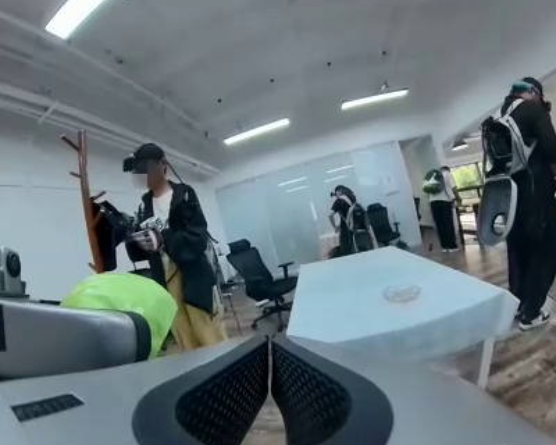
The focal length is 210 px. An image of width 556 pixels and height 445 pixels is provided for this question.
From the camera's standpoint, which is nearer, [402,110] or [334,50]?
[334,50]

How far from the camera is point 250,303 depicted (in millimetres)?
3125

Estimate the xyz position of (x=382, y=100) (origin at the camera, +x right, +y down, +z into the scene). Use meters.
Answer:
(2.365, -2.760, 4.124)

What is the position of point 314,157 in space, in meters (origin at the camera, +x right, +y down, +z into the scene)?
(0.800, -1.408, 4.444)

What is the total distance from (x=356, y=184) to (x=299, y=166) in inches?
50.62

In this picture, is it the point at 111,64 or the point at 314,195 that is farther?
the point at 314,195

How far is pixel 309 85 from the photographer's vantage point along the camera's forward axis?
11.932 feet

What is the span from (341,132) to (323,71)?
4.553 feet

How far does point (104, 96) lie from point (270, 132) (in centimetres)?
327.1

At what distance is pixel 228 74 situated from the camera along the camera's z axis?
296.1 cm

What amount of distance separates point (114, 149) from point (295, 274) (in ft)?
13.263

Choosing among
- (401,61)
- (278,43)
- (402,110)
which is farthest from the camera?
(402,110)

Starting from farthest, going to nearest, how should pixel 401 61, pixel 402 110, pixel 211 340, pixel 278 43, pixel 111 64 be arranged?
pixel 402 110 → pixel 401 61 → pixel 278 43 → pixel 111 64 → pixel 211 340

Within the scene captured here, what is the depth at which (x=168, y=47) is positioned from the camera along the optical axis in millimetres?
2105

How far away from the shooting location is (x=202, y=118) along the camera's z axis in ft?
12.612

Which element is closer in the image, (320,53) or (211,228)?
(320,53)

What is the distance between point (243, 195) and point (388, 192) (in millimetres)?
3168

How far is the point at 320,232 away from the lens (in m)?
4.446

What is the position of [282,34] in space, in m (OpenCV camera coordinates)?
(0.076, -2.678, 2.429)

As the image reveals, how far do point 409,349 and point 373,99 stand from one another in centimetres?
378.2

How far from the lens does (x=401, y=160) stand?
4147mm

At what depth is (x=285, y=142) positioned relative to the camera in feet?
14.875

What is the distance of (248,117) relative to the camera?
419.8cm
